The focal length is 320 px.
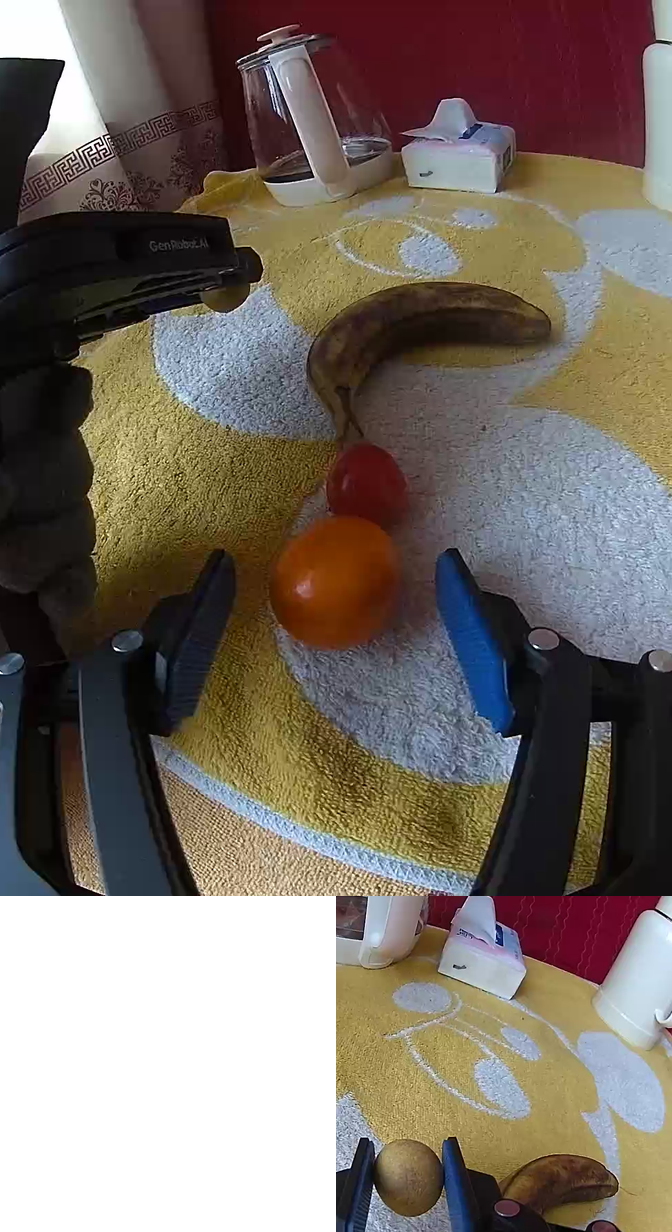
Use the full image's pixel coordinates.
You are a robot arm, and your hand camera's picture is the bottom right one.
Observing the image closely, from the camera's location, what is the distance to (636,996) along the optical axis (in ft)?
1.395

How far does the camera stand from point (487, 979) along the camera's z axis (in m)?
0.349

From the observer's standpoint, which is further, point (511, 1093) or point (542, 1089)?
point (542, 1089)

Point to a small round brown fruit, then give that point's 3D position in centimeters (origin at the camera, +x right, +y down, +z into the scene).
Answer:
[409, 1180], at (-3.2, 4.2, 10.6)

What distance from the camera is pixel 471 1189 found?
0.090 meters

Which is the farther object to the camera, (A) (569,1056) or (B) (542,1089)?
(A) (569,1056)

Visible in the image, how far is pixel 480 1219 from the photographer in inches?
3.08

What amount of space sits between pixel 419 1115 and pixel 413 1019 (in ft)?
0.302

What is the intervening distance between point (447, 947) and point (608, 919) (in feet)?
2.134

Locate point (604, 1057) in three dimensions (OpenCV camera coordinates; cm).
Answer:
(11.8, -0.8, 36.3)

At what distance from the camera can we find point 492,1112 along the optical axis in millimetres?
225

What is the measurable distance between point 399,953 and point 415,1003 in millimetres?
49

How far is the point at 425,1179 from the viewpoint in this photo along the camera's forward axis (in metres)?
0.109

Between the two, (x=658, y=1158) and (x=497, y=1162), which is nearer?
(x=497, y=1162)

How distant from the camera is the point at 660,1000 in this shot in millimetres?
409

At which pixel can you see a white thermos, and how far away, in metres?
(652, 966), 0.397 metres

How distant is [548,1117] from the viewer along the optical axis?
0.248m

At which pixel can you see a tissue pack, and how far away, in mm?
(482, 950), 329 mm

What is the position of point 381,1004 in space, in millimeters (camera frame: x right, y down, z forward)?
(-101, -51, 252)

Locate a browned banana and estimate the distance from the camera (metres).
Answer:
(563, 1180), 0.177 metres

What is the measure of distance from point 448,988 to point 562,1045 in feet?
0.434
